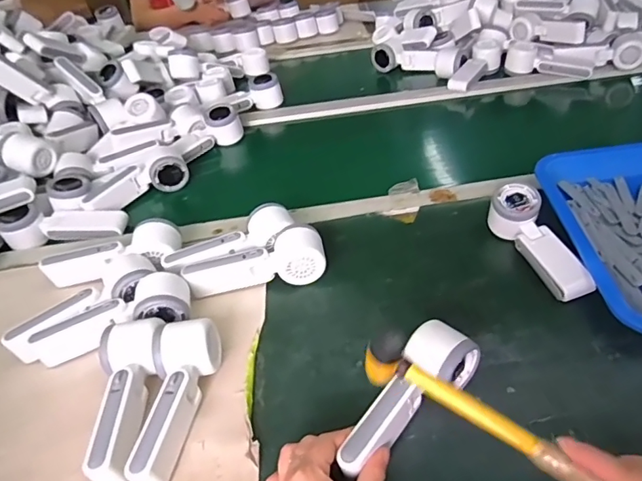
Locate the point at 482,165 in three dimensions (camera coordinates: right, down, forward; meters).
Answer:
(0.573, -0.261, 1.674)

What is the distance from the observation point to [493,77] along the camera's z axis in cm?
99.5

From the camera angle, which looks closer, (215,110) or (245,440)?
(245,440)

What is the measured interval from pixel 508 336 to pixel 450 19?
85.2cm

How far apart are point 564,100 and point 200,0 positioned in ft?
3.436

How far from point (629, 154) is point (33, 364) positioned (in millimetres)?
800

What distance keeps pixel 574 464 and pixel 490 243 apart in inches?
14.00

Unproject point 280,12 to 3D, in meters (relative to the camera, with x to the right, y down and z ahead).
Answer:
(-0.106, -0.652, 1.464)

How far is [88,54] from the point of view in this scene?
1068 millimetres

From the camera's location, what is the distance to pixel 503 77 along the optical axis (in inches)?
38.75

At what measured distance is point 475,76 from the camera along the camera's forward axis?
946 mm

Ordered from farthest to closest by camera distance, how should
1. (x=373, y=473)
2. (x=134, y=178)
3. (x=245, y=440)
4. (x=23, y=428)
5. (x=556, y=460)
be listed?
(x=134, y=178) → (x=23, y=428) → (x=245, y=440) → (x=373, y=473) → (x=556, y=460)

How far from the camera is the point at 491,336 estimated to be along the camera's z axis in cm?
48.4

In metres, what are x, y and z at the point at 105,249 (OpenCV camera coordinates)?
(-0.267, 0.013, 0.647)

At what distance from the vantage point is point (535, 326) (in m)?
0.490

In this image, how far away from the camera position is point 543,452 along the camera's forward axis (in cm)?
29.7

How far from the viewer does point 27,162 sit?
2.574ft

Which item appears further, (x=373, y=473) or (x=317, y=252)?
(x=317, y=252)

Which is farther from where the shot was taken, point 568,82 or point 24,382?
point 568,82

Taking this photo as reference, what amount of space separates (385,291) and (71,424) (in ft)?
1.165

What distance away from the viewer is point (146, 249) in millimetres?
630

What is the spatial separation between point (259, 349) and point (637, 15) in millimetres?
1095

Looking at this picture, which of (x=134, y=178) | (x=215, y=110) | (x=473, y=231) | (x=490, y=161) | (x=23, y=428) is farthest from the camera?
(x=490, y=161)
